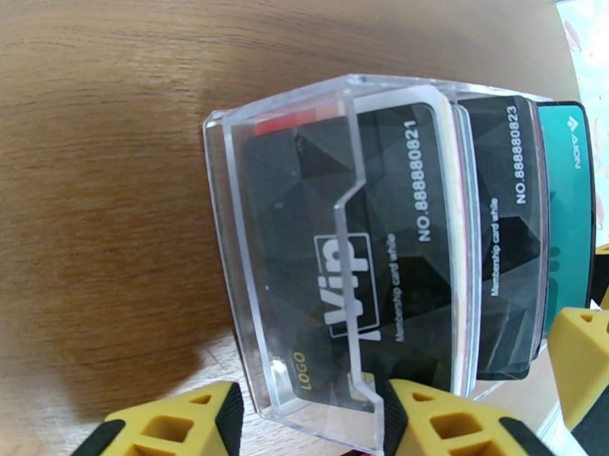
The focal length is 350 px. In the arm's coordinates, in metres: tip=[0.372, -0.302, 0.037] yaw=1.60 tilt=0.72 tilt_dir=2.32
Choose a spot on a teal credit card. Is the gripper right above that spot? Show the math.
Teal credit card: at (564, 125)
Going straight down, the gripper lands at: (325, 390)
Offset right in the picture: about 0.066 m
Offset up in the picture: about 0.079 m
Picture right, in the arm's axes = (cos(yaw), sin(yaw)) = (cos(1.60), sin(1.60)) = (-0.029, 1.000)
Picture up, in the arm's axes = (-sin(yaw), cos(yaw)) = (-1.000, -0.029)
Move = offset right * picture right + offset up * picture up = 0.066 * (-0.029, 1.000) + 0.079 * (-1.000, -0.029) = (-0.081, 0.064) m
New position = tip + move = (0.372, -0.302) + (-0.081, 0.064) = (0.291, -0.238) m
Length of the move = sqrt((-0.081)^2 + 0.064^2) = 0.103 m
Lined up (within 0.02 m)? 0.103 >= 0.02, so no
